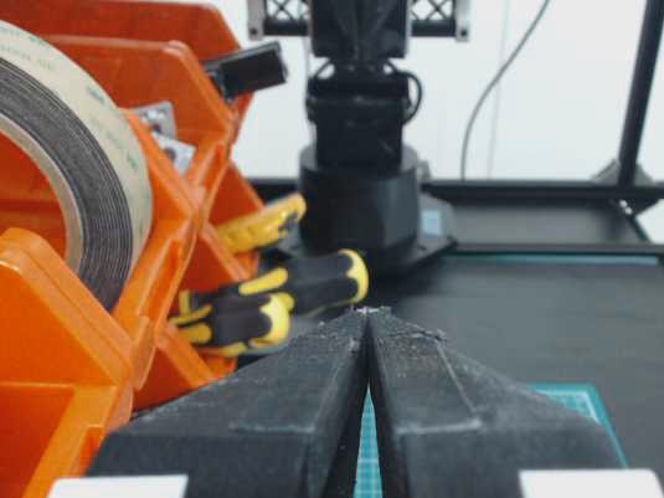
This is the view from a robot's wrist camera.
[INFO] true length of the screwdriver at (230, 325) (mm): 59
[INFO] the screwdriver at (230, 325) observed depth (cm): 44.3
